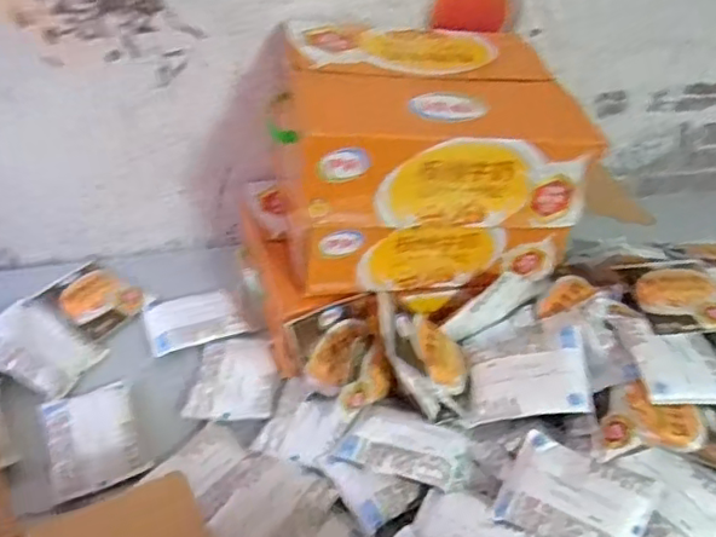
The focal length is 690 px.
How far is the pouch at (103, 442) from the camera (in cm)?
75.4
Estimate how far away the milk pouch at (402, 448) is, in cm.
73.9
